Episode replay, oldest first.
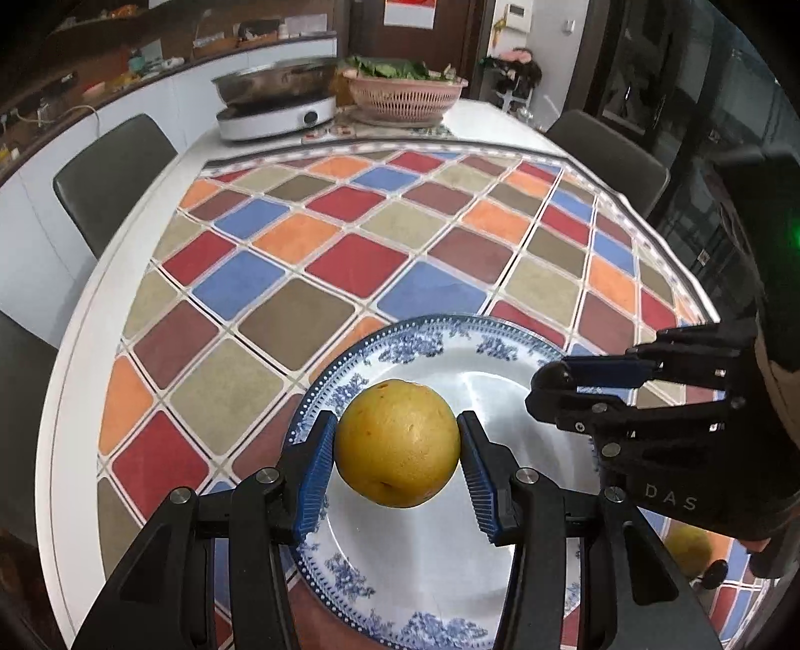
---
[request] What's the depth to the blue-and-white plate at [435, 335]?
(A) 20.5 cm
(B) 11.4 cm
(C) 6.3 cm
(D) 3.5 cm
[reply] (A)
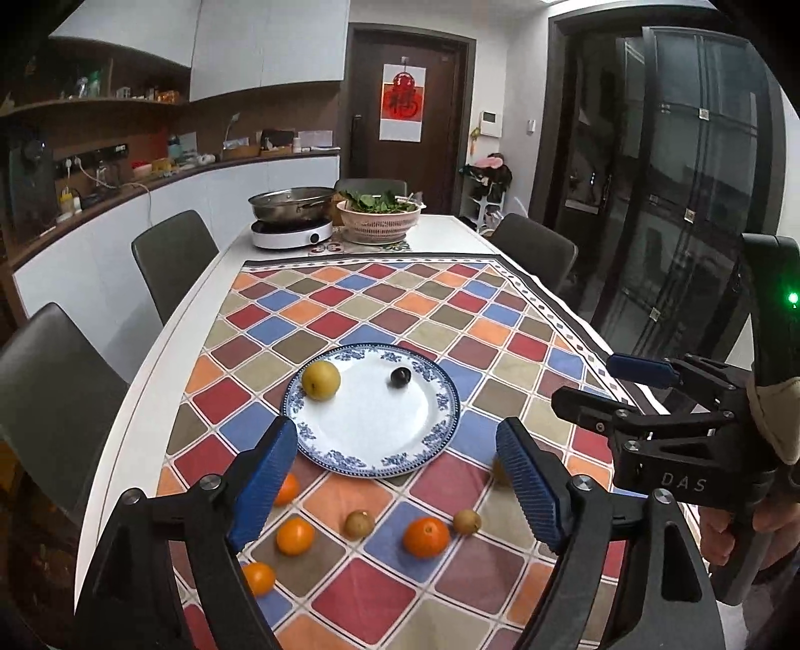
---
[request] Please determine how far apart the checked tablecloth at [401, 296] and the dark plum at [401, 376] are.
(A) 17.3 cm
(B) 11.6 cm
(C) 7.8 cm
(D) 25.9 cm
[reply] (D)
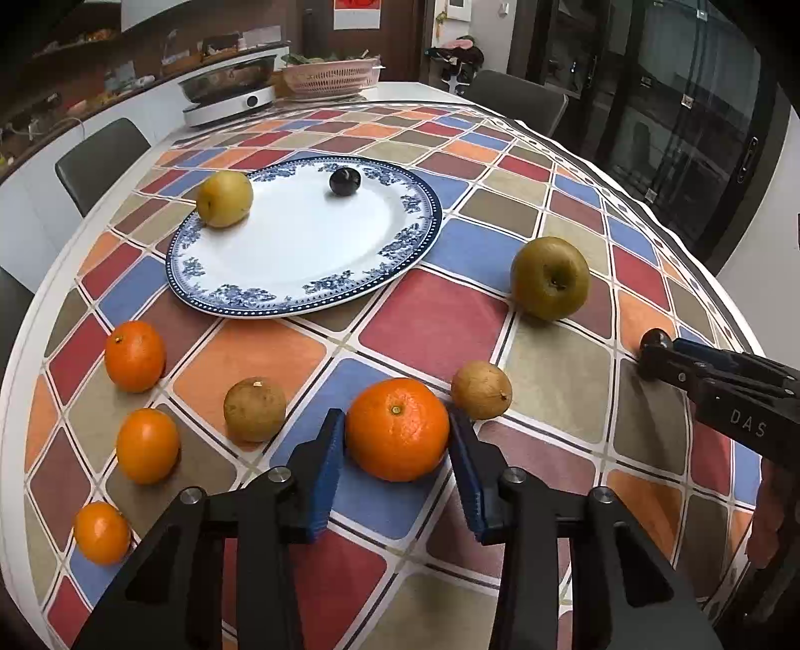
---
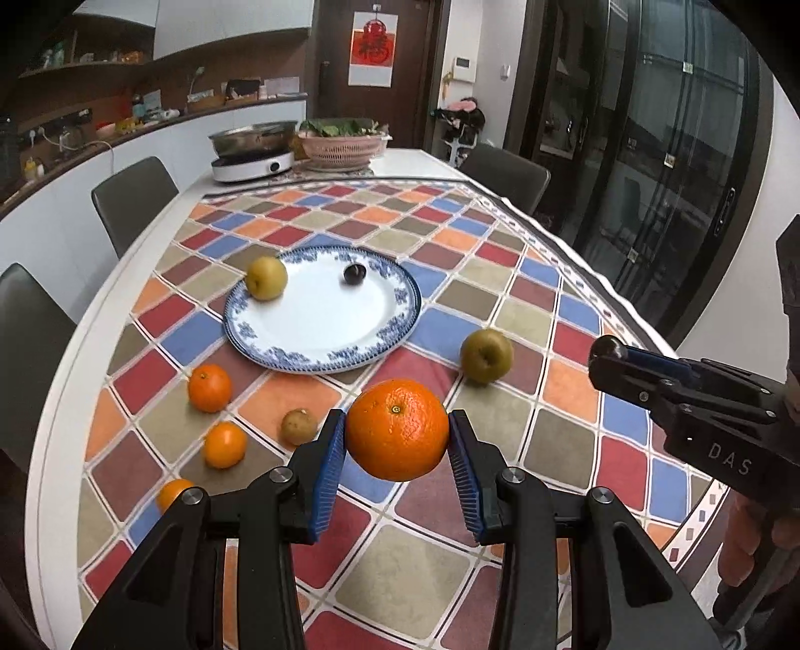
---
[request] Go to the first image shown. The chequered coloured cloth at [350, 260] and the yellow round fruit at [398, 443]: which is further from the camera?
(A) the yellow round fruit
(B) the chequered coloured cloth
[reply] (B)
